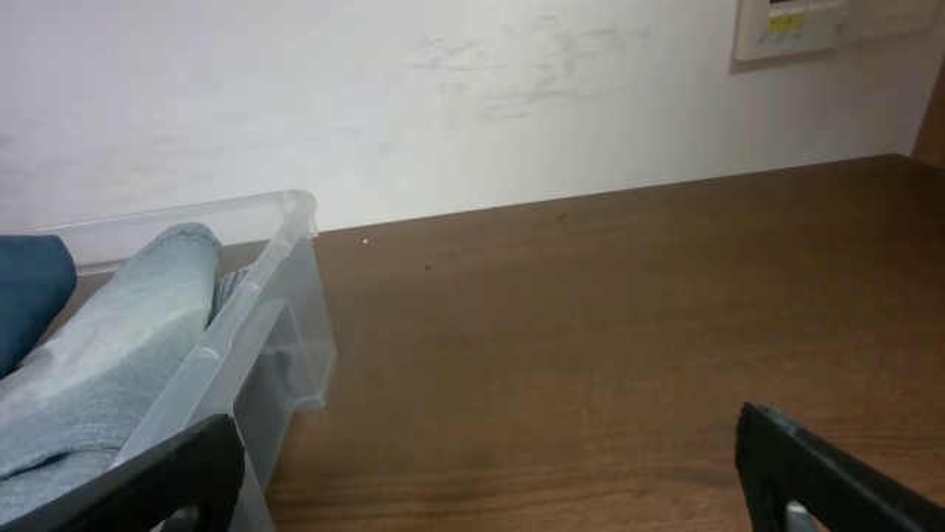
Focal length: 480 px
1. How far does the arm still need to advance before the fingertips are even with the container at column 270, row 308? I need it in centimeters.
Roughly 14.8cm
2. Looking at the image, is the container situated on the gripper's left or right?
Left
